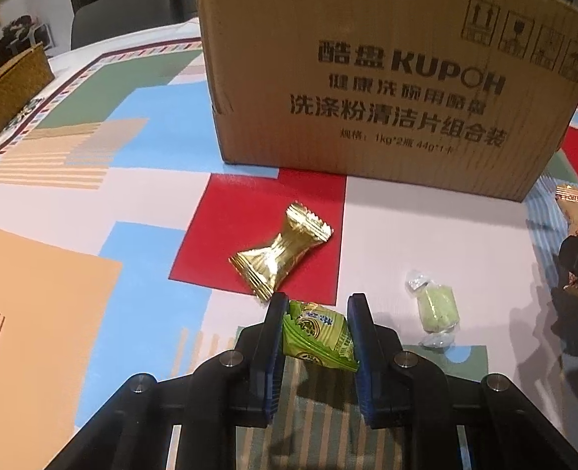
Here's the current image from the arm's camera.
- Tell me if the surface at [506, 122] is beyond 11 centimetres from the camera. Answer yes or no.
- Yes
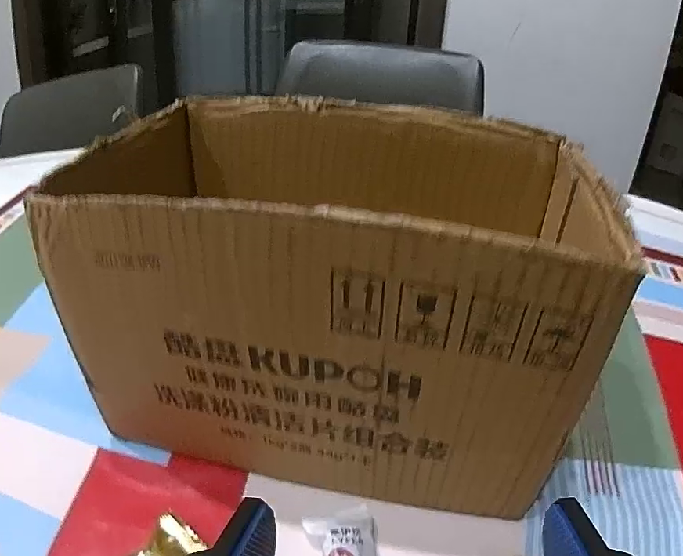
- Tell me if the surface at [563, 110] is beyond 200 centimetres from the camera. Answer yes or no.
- No
